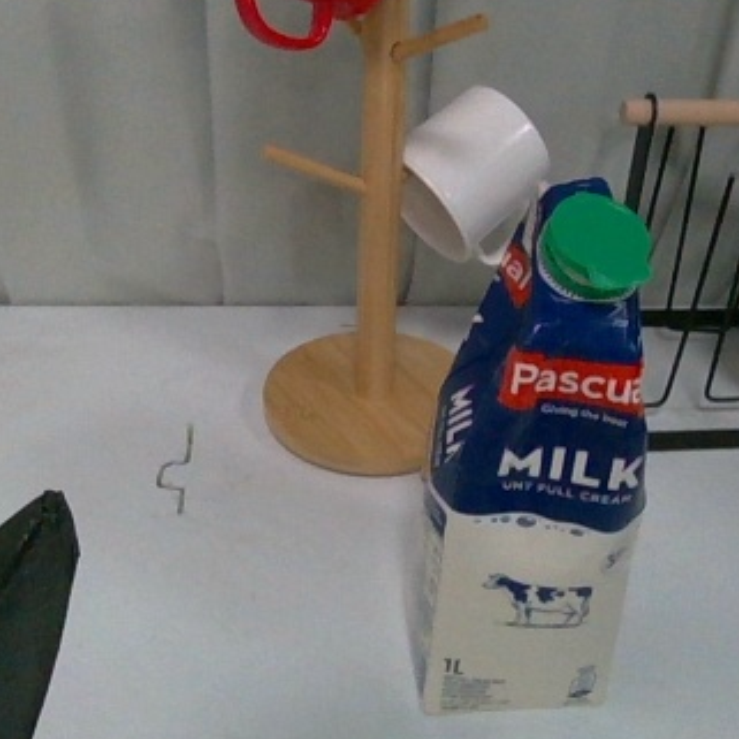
1. Which statement about distance from the camera is false: the green cap at [592, 240] is nearer or the wooden mug tree is nearer?
the wooden mug tree is nearer
2. To get the green cap at [592, 240] sharp after focusing on the wooden mug tree, would the focus have to move farther out?
no
3. In the image, which direction should the wooden mug tree be nudged to increase its distance from the green cap at [592, 240], left or right?
left
4. In the camera's image, would moving the wooden mug tree straight to the left head it toward the green cap at [592, 240]?
no
